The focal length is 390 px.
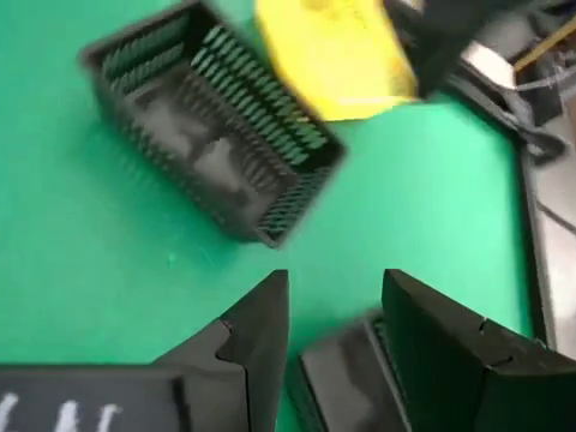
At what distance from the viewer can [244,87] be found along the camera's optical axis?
0.29 metres

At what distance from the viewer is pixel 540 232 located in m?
0.49

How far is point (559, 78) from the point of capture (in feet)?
9.37

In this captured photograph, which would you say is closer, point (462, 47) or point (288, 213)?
point (462, 47)

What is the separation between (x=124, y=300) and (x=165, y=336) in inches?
1.25

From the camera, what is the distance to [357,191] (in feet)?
1.16

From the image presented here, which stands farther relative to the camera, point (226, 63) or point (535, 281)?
point (535, 281)

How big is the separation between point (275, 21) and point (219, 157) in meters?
0.14

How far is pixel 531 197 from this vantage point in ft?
1.68

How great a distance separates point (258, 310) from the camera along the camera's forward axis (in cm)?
7.7

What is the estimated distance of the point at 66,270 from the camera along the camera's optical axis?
0.707 ft

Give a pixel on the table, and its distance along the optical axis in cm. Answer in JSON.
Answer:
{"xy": [331, 282], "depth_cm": 30.6}

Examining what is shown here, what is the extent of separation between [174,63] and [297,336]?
21.9 cm

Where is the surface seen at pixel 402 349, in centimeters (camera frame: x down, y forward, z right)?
(3.1, 8.9, 2.7)

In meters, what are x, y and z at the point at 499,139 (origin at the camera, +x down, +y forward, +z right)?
(-0.108, 0.539, 0.300)

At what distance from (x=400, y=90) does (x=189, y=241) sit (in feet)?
0.76

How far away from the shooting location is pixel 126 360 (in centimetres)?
21.6

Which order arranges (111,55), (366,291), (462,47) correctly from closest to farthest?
1. (462,47)
2. (111,55)
3. (366,291)
